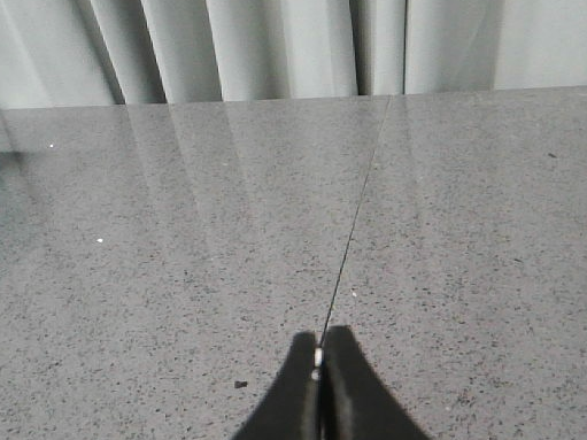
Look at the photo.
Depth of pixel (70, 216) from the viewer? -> Pixel (70, 216) sits about 54cm away.
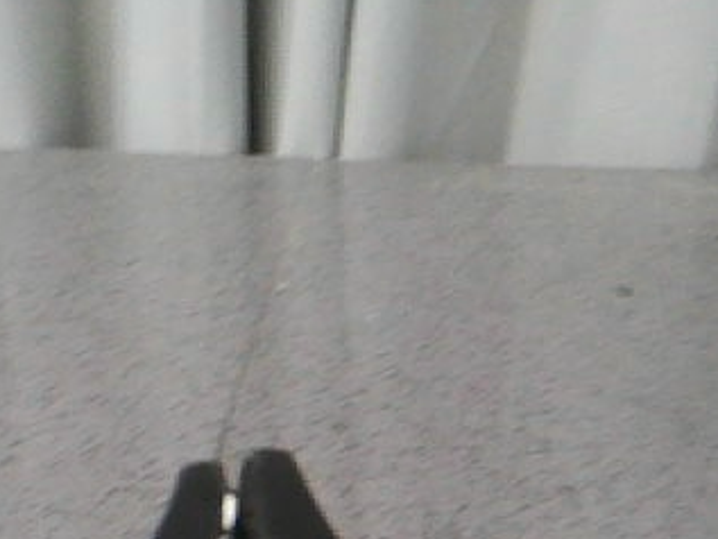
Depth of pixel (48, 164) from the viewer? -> Pixel (48, 164) sits about 70cm away.
